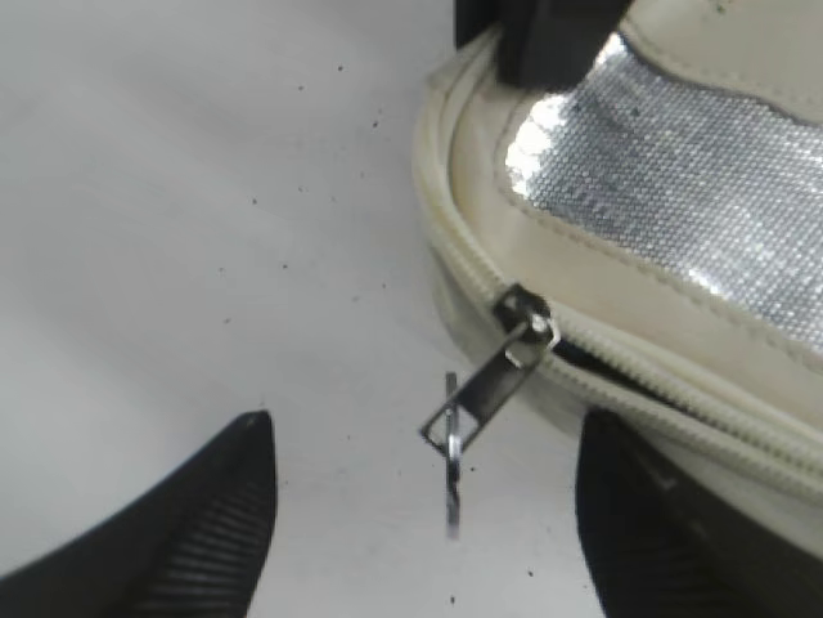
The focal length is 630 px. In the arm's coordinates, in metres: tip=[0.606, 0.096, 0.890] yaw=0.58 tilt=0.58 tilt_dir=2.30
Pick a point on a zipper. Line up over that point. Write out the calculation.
Zipper: pixel (527, 316)
Going straight down, the gripper lands at: (449, 439)
Error right in the image ≈ 0.019 m
Error up in the image ≈ 0.023 m
Image right, in the arm's axes = (cos(yaw), sin(yaw)) = (cos(0.58), sin(0.58)) = (0.836, 0.548)
Image up, in the arm's axes = (-sin(yaw), cos(yaw)) = (-0.548, 0.836)
Move = error right * image right + error up * image up = 0.019 * (0.836, 0.548) + 0.023 * (-0.548, 0.836) = (0.003, 0.030) m
New position = tip + move = (0.606, 0.096) + (0.003, 0.030) = (0.609, 0.126) m
Distance to move = sqrt(0.003^2 + 0.030^2) = 0.030 m
Lined up already (within 0.02 m)? 0.030 >= 0.02, so no
